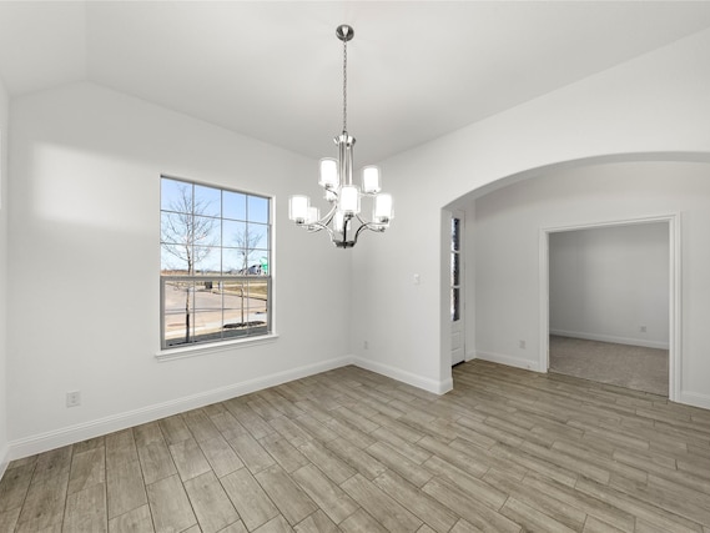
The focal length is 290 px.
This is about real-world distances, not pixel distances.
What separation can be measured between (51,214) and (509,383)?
4.96 meters

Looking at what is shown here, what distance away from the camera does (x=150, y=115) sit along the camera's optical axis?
9.65 feet

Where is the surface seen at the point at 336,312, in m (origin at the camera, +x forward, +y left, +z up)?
(4.41, 0.27, -0.69)

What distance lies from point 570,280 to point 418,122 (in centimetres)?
592

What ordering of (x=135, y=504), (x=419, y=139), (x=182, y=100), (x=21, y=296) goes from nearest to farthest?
(x=135, y=504) < (x=21, y=296) < (x=182, y=100) < (x=419, y=139)

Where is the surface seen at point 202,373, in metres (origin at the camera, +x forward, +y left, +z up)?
(3.20, 1.61, -1.14)

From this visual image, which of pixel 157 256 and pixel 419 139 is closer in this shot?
pixel 157 256

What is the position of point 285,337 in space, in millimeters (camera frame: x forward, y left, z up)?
(3854, 891, -918)

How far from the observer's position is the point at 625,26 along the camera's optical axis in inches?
73.6

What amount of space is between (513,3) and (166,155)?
10.3 feet

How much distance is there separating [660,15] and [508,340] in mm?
3852

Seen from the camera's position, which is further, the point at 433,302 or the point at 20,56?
the point at 433,302

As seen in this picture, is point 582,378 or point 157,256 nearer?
point 157,256

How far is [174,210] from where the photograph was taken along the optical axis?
315 centimetres

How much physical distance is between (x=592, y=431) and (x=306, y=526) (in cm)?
256

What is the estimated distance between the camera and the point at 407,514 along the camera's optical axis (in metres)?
1.72

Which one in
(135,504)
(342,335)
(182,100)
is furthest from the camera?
(342,335)

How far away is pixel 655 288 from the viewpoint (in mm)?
5541

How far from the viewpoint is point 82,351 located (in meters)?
2.59

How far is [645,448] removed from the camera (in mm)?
2286

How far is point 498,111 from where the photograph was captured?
9.56ft

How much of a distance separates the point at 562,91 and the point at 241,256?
3643 mm

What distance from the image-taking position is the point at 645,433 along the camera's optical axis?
8.20ft
